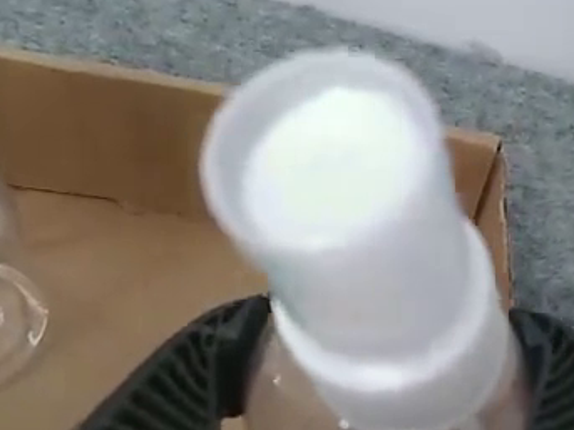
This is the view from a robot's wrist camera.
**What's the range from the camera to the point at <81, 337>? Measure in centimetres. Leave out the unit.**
20.9

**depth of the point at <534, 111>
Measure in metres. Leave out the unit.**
0.256

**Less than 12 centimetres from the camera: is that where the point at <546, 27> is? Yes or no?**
no

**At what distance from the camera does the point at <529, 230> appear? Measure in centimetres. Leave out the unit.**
22.9

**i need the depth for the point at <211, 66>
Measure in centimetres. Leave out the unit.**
26.7

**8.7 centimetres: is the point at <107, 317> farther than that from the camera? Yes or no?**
yes

